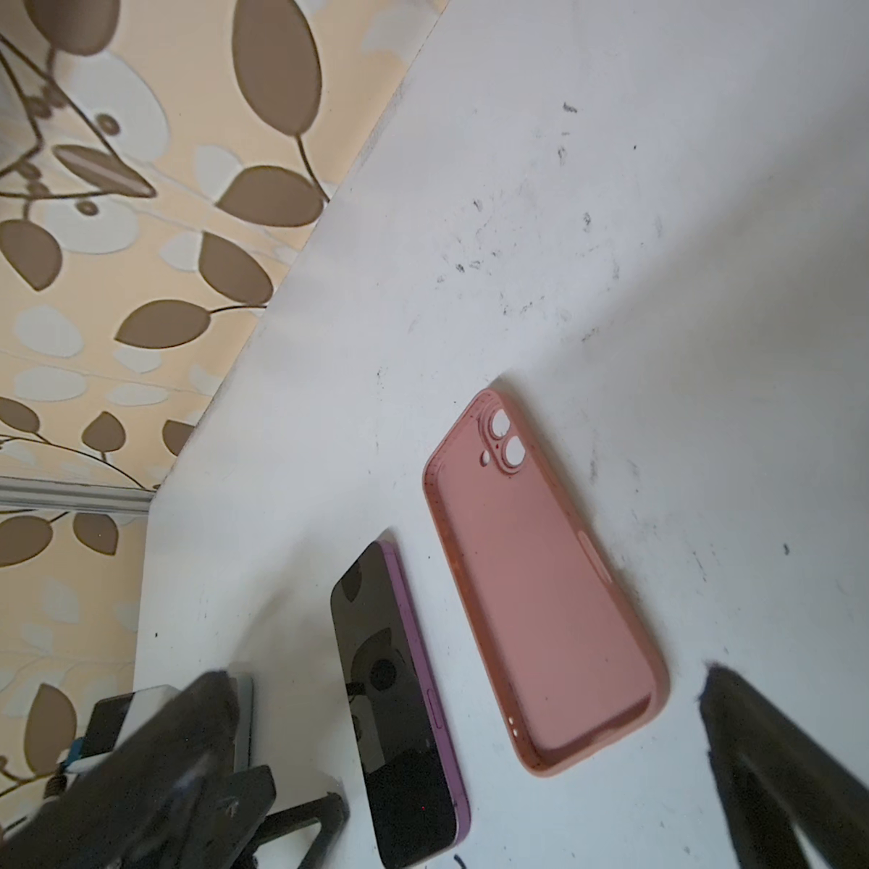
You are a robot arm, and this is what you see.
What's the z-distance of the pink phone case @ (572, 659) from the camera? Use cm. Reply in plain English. The pink phone case @ (572, 659) is at a depth of 19.3 cm.
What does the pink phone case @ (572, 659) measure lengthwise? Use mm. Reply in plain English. The estimated length of the pink phone case @ (572, 659) is 153 mm.
